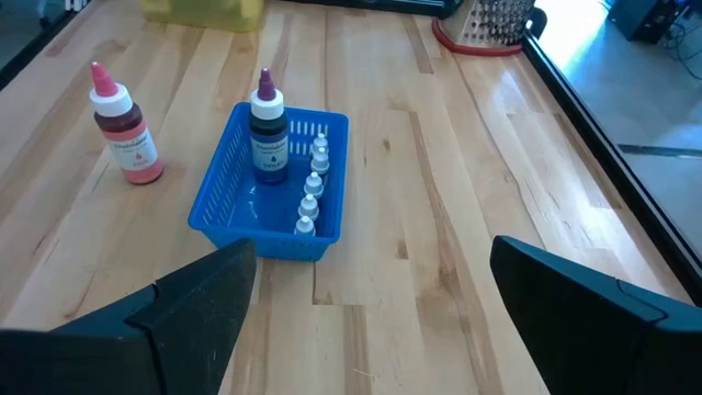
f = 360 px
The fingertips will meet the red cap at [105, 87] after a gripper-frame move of 20.1 centimetres left, 3.9 centimetres up and 19.3 centimetres forward.
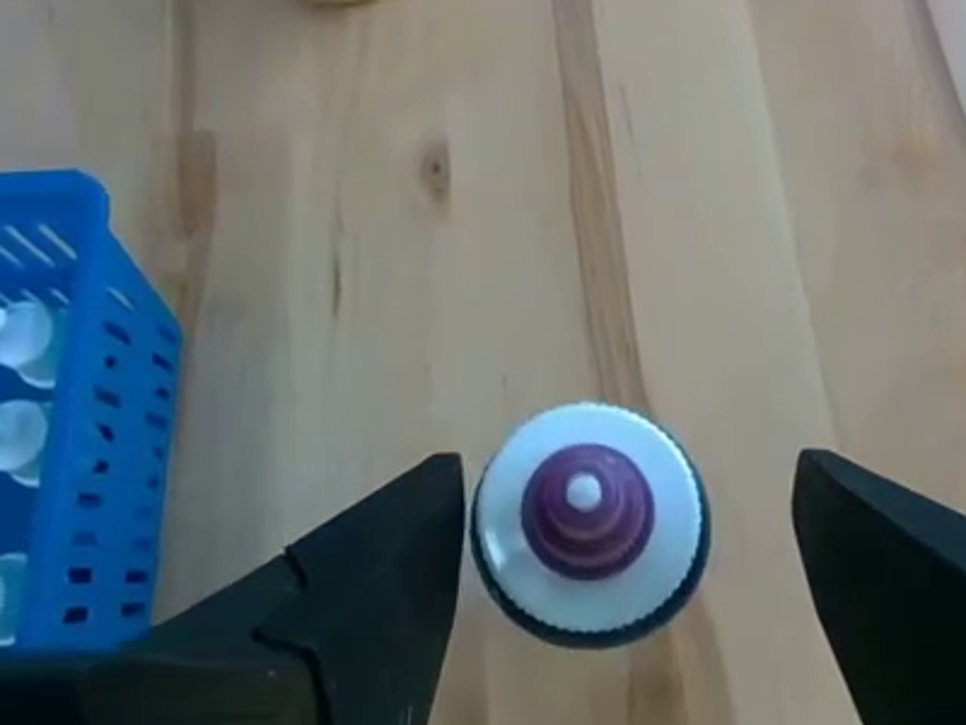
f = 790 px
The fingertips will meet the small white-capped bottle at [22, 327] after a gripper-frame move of 12.1 centimetres left, 0.7 centimetres up and 5.3 centimetres forward.
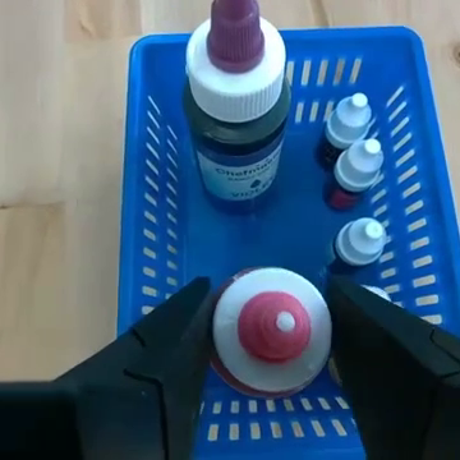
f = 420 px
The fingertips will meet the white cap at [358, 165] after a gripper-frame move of 3.6 centimetres right, 2.2 centimetres up and 6.5 centimetres forward.
